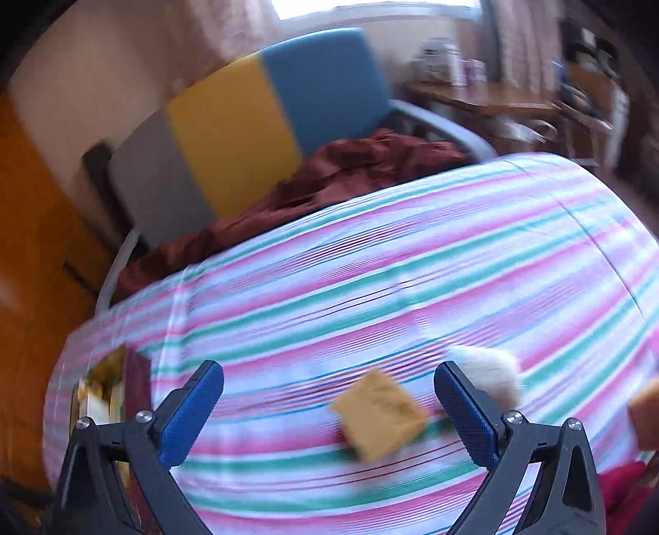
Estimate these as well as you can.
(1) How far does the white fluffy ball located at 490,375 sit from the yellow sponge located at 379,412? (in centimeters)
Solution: 9.2 centimetres
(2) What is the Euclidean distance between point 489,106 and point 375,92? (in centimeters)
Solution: 39.7 centimetres
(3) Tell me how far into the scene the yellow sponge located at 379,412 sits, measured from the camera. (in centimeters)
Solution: 17.5 centimetres
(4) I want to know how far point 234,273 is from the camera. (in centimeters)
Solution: 37.8 centimetres
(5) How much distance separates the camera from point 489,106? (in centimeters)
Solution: 52.6 centimetres
